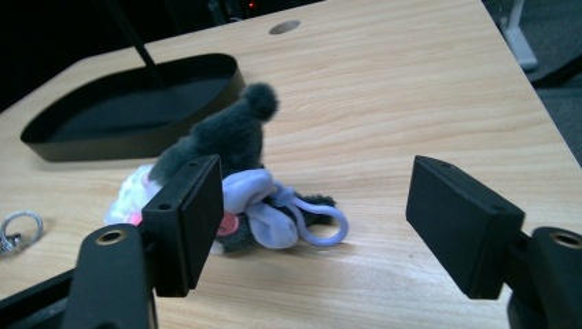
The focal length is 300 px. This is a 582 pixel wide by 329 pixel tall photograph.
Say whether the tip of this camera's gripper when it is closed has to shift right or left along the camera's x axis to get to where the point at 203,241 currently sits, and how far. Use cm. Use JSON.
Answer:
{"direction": "left", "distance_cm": 3.2}

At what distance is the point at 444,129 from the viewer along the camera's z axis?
0.207m

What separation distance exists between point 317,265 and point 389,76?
0.633 ft

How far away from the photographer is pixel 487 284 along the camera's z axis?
0.070m

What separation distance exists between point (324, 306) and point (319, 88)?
0.683ft

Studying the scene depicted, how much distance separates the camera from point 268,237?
15.2 cm

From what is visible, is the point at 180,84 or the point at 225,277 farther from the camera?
the point at 180,84

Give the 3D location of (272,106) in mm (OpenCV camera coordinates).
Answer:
(-8, -25, 127)

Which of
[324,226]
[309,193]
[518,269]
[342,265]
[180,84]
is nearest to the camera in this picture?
[518,269]

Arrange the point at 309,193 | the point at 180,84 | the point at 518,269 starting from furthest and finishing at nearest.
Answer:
the point at 180,84 → the point at 309,193 → the point at 518,269

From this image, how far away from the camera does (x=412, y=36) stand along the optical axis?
0.318 m

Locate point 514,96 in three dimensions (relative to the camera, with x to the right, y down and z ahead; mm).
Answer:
(159, -48, 210)

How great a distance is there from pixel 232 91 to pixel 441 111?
18.6 cm

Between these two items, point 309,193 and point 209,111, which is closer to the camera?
point 309,193

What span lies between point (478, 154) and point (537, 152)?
0.030 m

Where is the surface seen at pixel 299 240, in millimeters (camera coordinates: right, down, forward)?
(6, 45, 175)

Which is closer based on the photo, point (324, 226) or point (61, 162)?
point (324, 226)

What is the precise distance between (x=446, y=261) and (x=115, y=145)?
0.299 meters

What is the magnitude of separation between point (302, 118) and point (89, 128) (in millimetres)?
295

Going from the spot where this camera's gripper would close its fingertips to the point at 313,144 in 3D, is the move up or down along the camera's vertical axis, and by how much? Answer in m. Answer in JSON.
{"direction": "up", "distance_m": 0.022}

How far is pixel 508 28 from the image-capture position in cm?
127.5

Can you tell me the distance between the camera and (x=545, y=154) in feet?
0.557

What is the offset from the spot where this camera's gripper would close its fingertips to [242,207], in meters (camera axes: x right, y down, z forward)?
(-0.029, 0.012, 0.013)

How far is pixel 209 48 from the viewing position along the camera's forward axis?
0.484 metres

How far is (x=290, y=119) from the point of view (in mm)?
269

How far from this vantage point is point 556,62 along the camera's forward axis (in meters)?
1.088

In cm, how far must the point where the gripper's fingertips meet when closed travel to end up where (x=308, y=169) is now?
10.5
